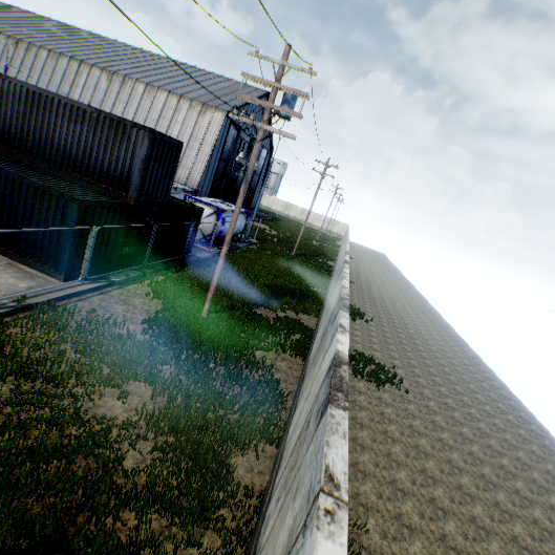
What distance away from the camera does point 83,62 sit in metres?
39.4

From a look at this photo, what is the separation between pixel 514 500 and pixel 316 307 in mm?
11628

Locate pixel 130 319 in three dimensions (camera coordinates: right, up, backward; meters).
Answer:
(-4.95, -1.42, -11.35)

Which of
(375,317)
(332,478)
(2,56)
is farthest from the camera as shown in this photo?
(2,56)

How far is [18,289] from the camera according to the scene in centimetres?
1039

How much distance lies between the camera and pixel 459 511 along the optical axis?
26.7 ft

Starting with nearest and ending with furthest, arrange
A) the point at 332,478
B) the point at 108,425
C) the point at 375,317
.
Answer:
the point at 332,478, the point at 108,425, the point at 375,317

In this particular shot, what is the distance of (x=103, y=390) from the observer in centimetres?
786

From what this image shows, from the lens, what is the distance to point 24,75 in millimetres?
40276

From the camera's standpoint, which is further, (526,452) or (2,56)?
(2,56)

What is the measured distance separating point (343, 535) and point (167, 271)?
49.9 ft

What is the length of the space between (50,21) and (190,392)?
65778 millimetres

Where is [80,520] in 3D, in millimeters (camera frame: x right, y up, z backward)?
(-3030, -3747, -5150)

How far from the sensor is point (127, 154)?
1323cm

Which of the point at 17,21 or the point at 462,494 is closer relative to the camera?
the point at 462,494

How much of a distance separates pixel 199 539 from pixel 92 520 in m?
1.70

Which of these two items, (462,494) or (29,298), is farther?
(29,298)

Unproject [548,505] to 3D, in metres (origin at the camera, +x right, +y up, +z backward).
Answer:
(7.84, -6.60, -9.62)

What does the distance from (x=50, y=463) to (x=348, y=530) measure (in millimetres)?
5522

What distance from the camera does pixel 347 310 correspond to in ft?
23.7

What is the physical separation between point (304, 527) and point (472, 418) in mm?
13848

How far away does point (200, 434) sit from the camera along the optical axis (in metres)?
7.50

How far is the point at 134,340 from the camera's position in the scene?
9836 millimetres
